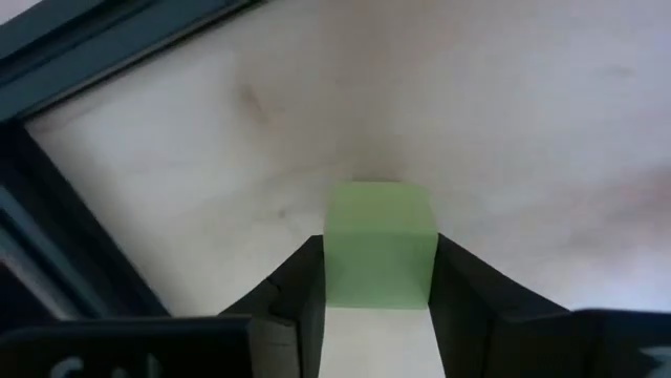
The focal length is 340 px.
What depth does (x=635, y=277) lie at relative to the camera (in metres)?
0.129

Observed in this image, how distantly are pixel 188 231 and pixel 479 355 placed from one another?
0.110m

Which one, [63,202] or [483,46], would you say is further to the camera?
[63,202]

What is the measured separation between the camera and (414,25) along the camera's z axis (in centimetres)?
9.9

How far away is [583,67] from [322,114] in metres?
0.080

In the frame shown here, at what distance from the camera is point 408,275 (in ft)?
0.313

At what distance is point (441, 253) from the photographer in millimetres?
89

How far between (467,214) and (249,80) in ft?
0.289

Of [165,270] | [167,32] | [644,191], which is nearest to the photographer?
[167,32]

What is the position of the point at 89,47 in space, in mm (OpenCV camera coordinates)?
(-71, -41, 96)

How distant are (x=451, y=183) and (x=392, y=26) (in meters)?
0.054

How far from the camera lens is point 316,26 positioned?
0.101 meters

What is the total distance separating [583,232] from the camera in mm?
123

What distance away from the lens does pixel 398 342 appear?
0.492 feet

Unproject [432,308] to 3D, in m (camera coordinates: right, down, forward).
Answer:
(0.025, 0.031, 0.092)

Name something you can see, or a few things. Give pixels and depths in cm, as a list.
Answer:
- yellow-green block (380, 247): 9.4 cm

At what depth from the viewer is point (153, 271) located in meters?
0.142

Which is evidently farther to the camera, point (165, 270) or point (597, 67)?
point (165, 270)
